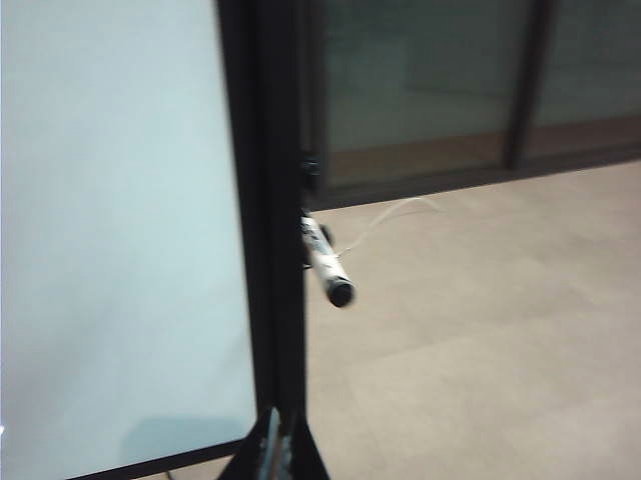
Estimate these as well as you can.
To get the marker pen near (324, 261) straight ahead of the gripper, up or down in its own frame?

down

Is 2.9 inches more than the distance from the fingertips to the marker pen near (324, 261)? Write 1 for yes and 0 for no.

0

